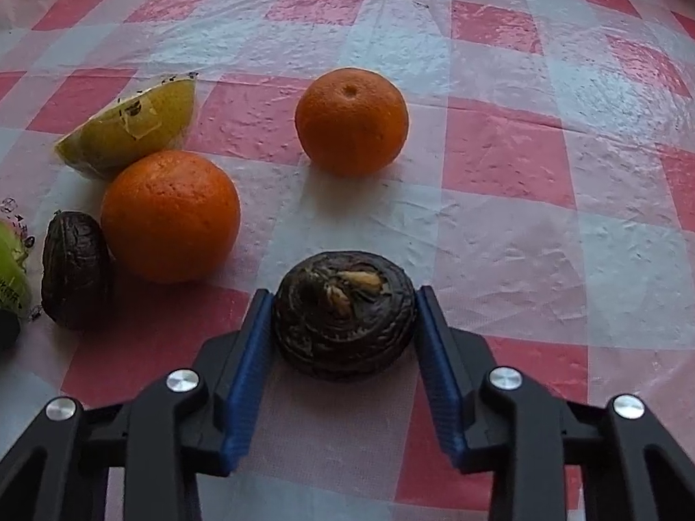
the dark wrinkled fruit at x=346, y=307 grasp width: 3.8 centimeters
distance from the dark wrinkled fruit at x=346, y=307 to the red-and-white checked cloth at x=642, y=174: 15.4 centimeters
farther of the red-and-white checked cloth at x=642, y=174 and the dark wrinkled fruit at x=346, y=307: the red-and-white checked cloth
